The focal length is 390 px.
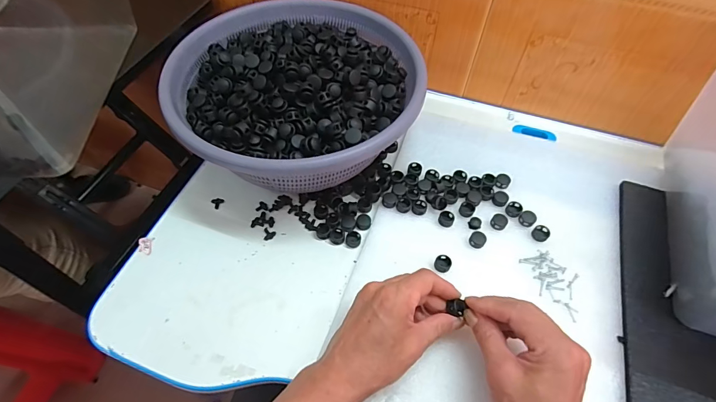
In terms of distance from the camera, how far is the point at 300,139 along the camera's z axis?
384 mm

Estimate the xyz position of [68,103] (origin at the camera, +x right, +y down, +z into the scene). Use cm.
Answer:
(-31.1, -10.4, 40.6)

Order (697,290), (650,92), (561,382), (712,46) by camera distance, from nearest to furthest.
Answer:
1. (561,382)
2. (697,290)
3. (712,46)
4. (650,92)

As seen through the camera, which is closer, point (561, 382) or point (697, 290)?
point (561, 382)

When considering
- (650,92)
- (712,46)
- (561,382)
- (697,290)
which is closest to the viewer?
(561,382)

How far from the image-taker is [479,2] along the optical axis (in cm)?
47.9

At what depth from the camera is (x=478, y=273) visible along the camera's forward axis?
1.347 feet

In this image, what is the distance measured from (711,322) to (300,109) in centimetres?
41.7

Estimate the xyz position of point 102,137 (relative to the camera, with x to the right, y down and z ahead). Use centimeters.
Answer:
(-36.8, -9.1, 54.4)

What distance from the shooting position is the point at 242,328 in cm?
37.8

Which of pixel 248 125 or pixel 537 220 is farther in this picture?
pixel 537 220

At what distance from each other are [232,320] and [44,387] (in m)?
0.76

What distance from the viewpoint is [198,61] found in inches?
18.95

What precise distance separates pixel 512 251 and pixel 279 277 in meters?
0.25

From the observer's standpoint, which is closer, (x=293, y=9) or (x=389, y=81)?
(x=389, y=81)

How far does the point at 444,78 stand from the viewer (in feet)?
1.87

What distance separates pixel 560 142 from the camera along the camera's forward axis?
0.53 meters

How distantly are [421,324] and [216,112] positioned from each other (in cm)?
29.9

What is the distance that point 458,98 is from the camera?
0.58 metres

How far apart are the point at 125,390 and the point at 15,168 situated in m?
0.84

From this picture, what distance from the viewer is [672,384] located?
34.4 cm

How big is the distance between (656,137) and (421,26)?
336 millimetres

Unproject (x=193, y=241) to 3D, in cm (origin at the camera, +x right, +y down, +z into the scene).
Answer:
(-18.9, 4.7, 43.5)
